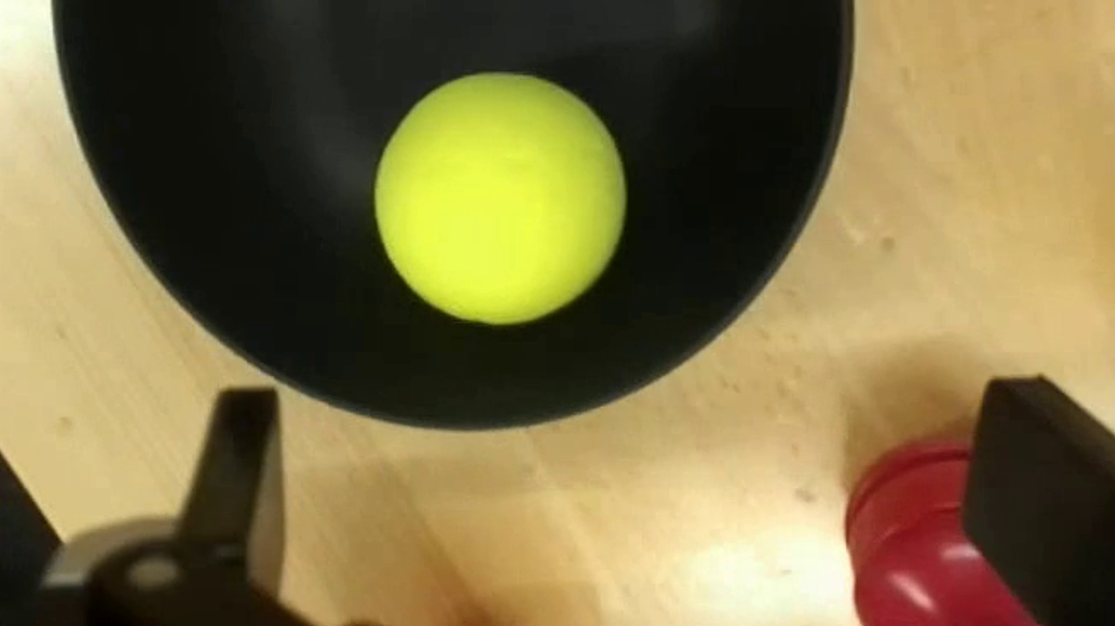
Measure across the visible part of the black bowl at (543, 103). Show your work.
Real span ≈ 17.6 cm
Opposite edges: (72, 103), (843, 103)
Span in pixels = 843 - 72 = 771 px
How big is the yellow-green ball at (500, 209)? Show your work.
Real span ≈ 5.5 cm
Opposite edges: (500, 73), (500, 324)
Span in pixels = 324 - 73 = 251 px
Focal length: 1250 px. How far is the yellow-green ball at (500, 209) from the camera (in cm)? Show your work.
Distance = focal length · real span / span in pixels = 1250 · 5.5 / 251 = 27.4 cm
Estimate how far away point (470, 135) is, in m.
0.261
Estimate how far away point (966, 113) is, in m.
0.300
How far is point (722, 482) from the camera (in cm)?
34.8
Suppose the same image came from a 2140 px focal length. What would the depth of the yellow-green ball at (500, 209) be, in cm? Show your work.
Distance = focal length · real span / span in pixels = 2140 · 5.5 / 251 = 46.9 cm
